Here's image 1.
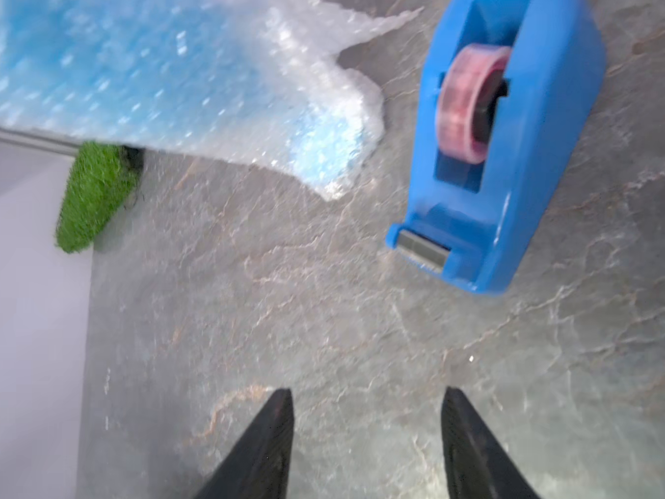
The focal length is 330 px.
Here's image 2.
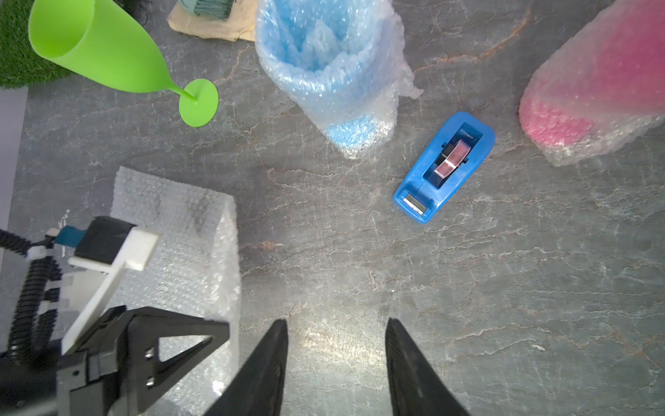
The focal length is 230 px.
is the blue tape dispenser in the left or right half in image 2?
right

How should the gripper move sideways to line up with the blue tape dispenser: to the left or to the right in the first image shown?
right

